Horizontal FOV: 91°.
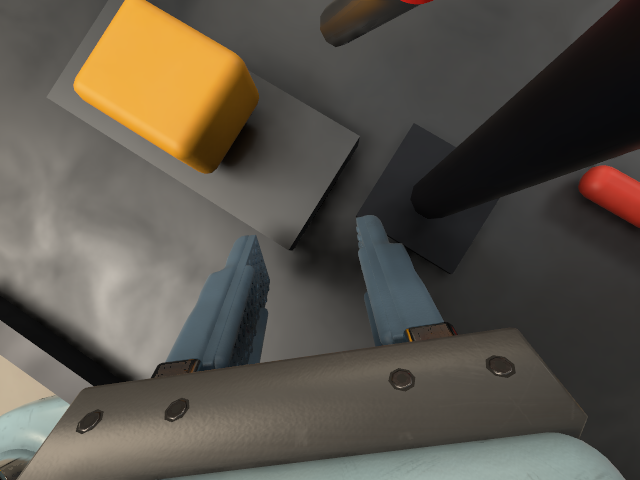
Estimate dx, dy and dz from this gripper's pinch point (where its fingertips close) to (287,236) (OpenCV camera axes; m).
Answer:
(-0.012, -0.007, 0.009)

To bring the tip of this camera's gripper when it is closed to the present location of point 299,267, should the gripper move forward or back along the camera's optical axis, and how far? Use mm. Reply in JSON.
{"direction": "forward", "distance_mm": 23}

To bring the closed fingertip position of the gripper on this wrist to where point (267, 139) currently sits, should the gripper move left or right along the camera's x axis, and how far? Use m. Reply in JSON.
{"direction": "left", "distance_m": 0.023}

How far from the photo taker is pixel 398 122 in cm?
17.7

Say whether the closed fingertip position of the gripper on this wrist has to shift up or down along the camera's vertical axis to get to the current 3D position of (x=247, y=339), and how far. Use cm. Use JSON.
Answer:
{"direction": "down", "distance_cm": 3.0}

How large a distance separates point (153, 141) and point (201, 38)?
46mm

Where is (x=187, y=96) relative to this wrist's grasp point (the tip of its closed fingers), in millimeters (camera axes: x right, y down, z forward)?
(-48, -62, -29)

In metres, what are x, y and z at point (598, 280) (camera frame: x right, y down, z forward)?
(0.149, 0.022, 0.167)

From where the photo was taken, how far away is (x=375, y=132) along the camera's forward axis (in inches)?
6.98

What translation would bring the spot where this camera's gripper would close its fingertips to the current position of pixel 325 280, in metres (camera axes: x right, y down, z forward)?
(0.008, 0.017, 0.022)

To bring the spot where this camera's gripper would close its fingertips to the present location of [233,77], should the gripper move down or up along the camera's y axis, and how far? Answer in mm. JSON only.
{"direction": "up", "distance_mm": 71}

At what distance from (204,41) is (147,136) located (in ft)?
0.15

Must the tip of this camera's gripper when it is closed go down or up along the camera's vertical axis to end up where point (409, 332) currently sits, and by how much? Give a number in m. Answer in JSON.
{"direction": "down", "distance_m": 0.018}

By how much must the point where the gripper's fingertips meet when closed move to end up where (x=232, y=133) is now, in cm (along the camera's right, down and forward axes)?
(-3.7, -5.6, -0.5)

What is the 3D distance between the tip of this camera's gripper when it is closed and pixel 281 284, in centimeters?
3.5

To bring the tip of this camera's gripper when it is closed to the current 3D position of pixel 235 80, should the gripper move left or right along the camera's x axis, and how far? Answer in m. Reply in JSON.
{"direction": "left", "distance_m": 0.030}

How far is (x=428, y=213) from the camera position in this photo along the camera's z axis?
0.16 metres

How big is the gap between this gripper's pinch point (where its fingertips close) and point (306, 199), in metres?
0.03

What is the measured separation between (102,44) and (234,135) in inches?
2.39

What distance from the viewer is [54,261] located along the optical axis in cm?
18.4
